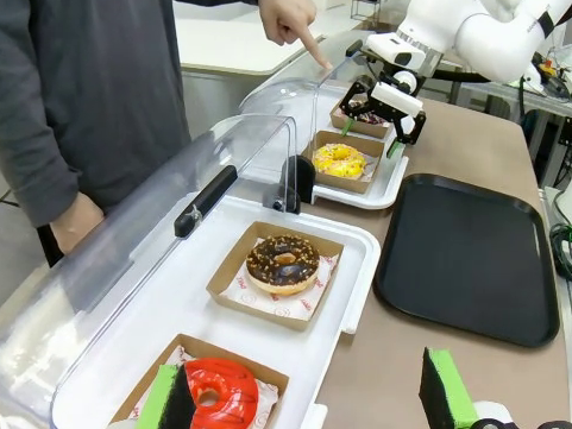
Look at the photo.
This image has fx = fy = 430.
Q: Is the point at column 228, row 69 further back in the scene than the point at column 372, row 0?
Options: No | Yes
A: No
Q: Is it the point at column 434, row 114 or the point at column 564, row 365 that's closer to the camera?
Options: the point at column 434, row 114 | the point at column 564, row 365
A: the point at column 564, row 365
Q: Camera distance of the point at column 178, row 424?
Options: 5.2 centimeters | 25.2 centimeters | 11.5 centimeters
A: 11.5 centimeters
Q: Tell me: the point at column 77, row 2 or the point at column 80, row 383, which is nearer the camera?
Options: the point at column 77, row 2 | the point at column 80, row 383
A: the point at column 80, row 383
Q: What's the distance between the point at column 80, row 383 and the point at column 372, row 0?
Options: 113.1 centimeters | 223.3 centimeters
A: 223.3 centimeters
